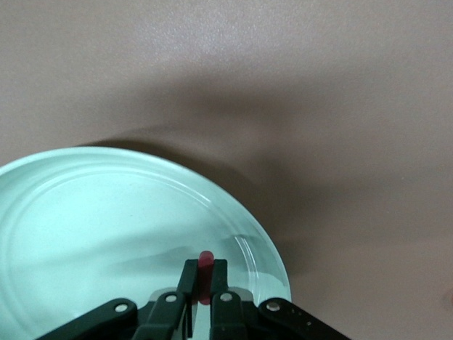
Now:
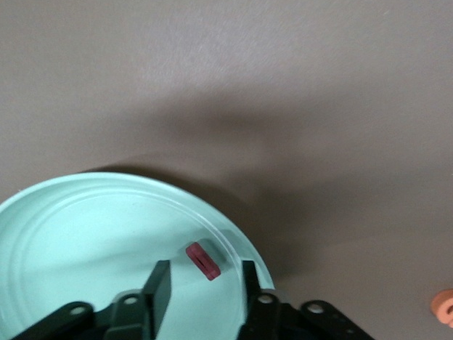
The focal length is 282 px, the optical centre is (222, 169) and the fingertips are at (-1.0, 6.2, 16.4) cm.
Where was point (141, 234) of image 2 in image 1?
[141, 219]
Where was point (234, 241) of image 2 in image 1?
[244, 228]
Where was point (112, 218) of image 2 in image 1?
[108, 200]
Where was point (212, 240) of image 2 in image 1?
[220, 225]
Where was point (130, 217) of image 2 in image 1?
[127, 199]
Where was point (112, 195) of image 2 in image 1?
[106, 174]
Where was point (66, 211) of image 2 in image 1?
[55, 192]
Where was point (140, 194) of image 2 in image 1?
[138, 173]
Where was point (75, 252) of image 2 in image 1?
[68, 239]
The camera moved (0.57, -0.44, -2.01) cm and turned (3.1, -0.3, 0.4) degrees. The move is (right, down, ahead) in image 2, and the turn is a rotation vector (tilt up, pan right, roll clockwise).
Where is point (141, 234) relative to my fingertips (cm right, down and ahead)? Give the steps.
Same point in image 1: (141, 219)
Lens distortion: small
Without the rotation = (141, 219) rotated by (-3.1, 0.3, -0.4) degrees = (142, 235)
Disparity in x = 142 - 141 = 1 px, too small to triangulate
Estimated depth ≈ 17.7 cm
Right of the camera = (x - centre x) · depth / focal length = (141 - 222) · 17.7 / 282 = -5.1 cm
Down from the camera = (y - centre y) · depth / focal length = (234 - 169) · 17.7 / 282 = 4.1 cm
Offset = (right, down, depth) - fingertips = (-5.1, 4.1, 17.7) - (-1.0, 6.2, 16.4) = (-4.1, -2.1, 1.3) cm
Between the fingers? no
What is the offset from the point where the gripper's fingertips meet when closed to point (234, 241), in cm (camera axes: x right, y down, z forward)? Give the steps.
Same point in image 1: (244, 228)
Lens distortion: small
Without the rotation = (244, 228) rotated by (-3.1, 0.3, -0.4) degrees = (246, 244)
Disparity in x = 246 - 234 = 12 px
Pixels from centre = 246 - 222 = 24 px
Depth = (focal length · move right - pixels from centre · move ahead) / disparity = (282 · 0.57 - 24 · (-2.01)) / 12 = (160.74 - (-48.24)) / 12 = 208.98 / 12 = 17.4 cm
Right of the camera = (x - centre x) · depth / focal length = (234 - 222) · 17.4 / 282 = 0.7 cm
Down from the camera = (y - centre y) · depth / focal length = (241 - 169) · 17.4 / 282 = 4.4 cm
Offset = (right, down, depth) - fingertips = (0.7, 4.4, 17.4) - (-1.0, 6.2, 16.4) = (1.7, -1.8, 1.0) cm
Between the fingers? maybe
